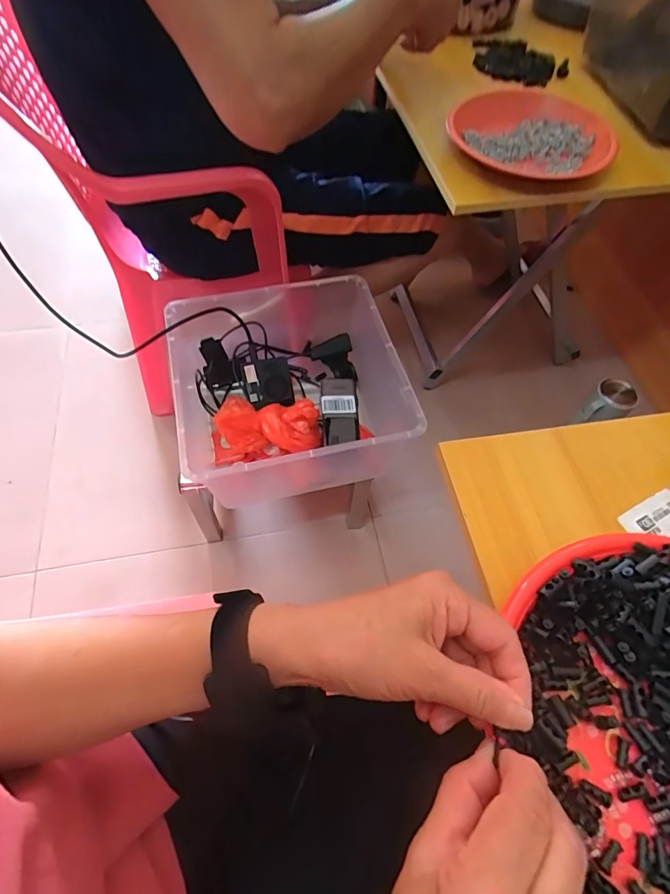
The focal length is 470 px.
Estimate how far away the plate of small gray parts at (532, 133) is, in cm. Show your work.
Edges: (446, 121), (617, 149)
Actual size ≈ 21.6 cm
Size in pixels = √((617 - 446)² + (149 - 121)²) = 173 px
Distance from the camera = focal length · actual size / size in pixels = 470 · 21.6 / 173 = 58.7 cm
